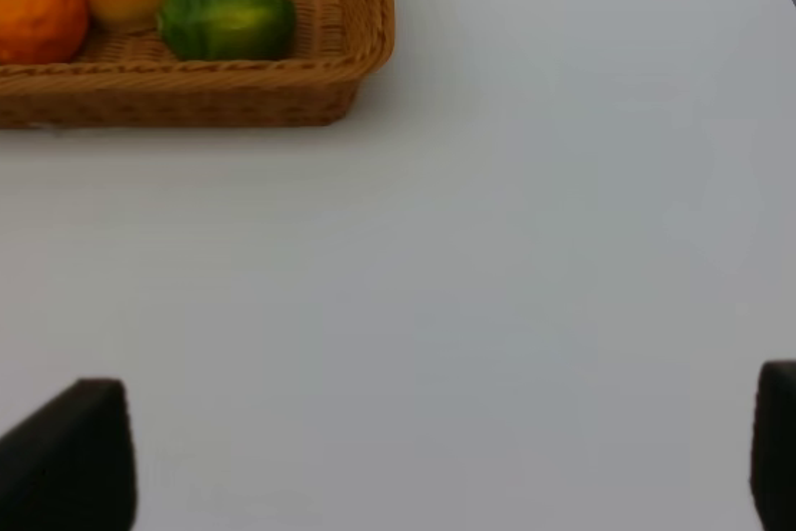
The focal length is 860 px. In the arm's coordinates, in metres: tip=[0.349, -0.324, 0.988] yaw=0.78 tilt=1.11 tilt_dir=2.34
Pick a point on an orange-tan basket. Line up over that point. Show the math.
Orange-tan basket: at (172, 101)
Spot straight below the gripper: below the picture
Gap right in the picture ≈ -0.142 m
Gap up in the picture ≈ 0.320 m
Picture right, in the arm's axes = (cos(yaw), sin(yaw)) = (cos(0.78), sin(0.78)) = (0.711, 0.703)
Picture up, in the arm's axes = (-sin(yaw), cos(yaw)) = (-0.703, 0.711)
Move = gap right · picture right + gap up · picture up = -0.142 · (0.711, 0.703) + 0.320 · (-0.703, 0.711) = (-0.326, 0.128) m
Target = tip + move = (0.349, -0.324) + (-0.326, 0.128) = (0.023, -0.196) m
Length of the move = √((-0.326)² + 0.128²) = 0.350 m
Lined up to begin with (within 0.02 m)? 0.350 ≥ 0.02, so no
